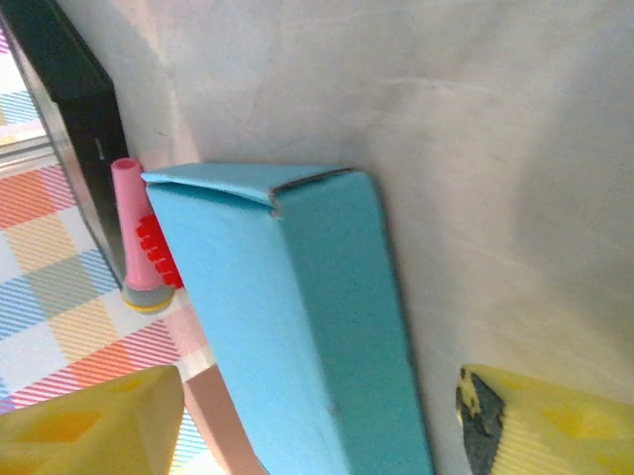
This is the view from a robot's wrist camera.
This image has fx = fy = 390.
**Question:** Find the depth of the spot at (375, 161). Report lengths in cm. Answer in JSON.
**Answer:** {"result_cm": 10.1}

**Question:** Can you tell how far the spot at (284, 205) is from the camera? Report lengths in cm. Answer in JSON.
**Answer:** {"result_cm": 9.3}

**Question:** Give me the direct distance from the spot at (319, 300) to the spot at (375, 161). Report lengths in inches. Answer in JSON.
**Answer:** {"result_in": 1.5}

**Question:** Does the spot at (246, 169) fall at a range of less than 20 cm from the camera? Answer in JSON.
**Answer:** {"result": true}

